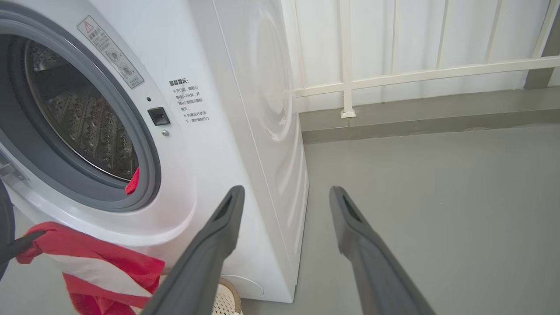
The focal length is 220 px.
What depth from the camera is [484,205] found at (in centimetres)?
55.0

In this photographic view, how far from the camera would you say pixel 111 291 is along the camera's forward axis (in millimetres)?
258

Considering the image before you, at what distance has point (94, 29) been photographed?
0.218m

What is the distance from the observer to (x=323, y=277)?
0.494m

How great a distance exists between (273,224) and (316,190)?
417mm

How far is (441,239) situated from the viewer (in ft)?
1.658

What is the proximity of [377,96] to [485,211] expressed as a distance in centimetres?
67.3

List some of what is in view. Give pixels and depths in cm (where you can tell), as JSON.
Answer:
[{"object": "white railing", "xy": [345, 78], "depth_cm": 93.6}, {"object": "clothes", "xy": [132, 181]}, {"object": "white washing machine", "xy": [209, 66], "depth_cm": 20.6}]

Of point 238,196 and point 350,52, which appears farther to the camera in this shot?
point 350,52

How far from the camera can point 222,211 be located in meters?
0.089

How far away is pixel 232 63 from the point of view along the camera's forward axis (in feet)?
0.800

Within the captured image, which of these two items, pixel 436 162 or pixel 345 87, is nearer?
pixel 436 162

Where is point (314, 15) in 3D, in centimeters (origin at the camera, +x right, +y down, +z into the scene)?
(14.5, -57.5, 86.7)

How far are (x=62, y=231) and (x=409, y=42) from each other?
46.10 inches

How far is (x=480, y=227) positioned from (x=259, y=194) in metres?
0.571

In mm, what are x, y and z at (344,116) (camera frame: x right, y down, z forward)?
(306, -188, 1003)

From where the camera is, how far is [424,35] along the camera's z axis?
85.8 centimetres

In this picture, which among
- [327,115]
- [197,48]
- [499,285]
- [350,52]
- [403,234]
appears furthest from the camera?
[327,115]
